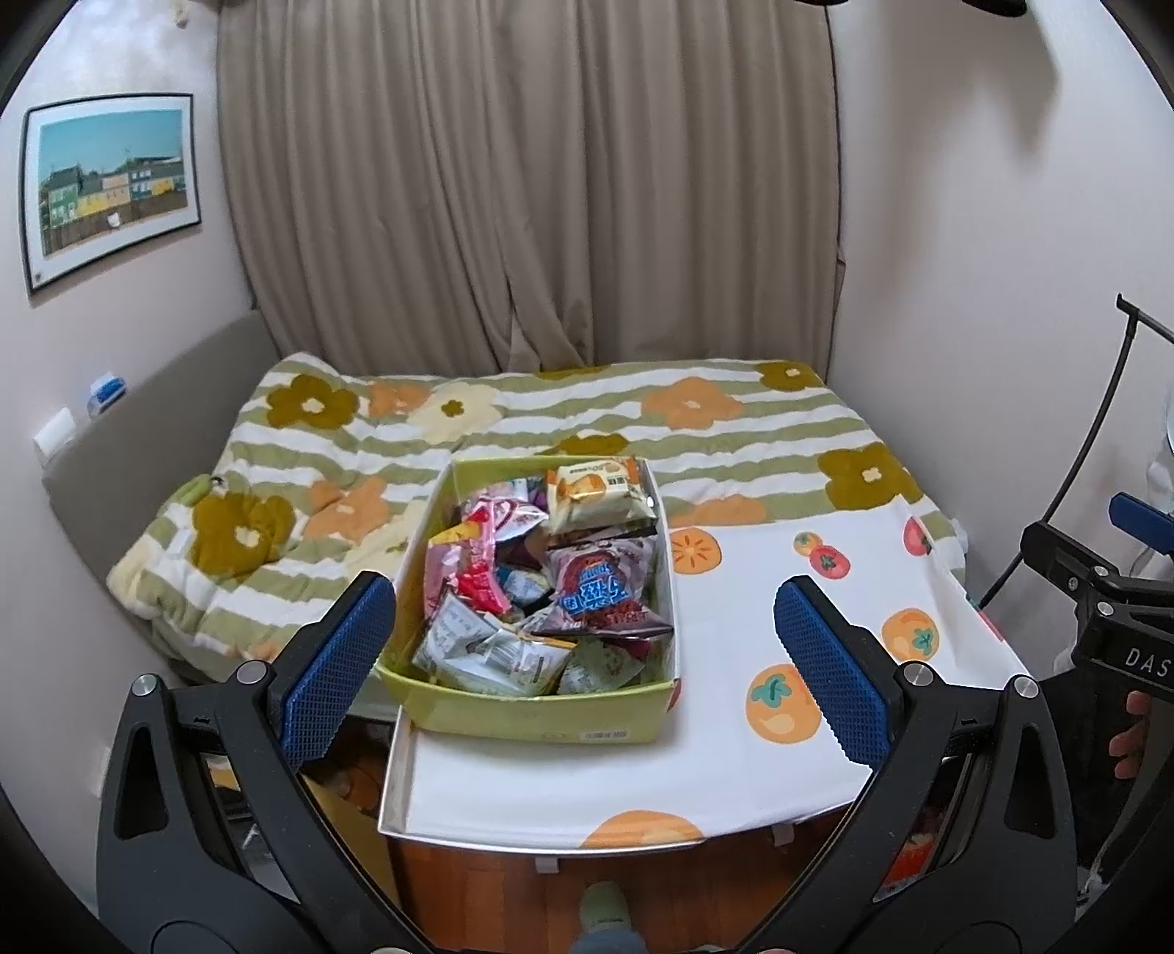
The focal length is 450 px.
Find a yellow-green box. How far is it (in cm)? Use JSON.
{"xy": [535, 708], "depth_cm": 33.8}
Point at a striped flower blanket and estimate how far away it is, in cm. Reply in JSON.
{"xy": [513, 425], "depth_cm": 136.1}
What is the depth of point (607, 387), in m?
1.50
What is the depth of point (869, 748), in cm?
6.4
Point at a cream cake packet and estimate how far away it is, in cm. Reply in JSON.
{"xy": [599, 492], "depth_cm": 51.8}
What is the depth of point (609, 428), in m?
1.32
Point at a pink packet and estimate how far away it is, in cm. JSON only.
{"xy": [469, 579], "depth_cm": 38.9}
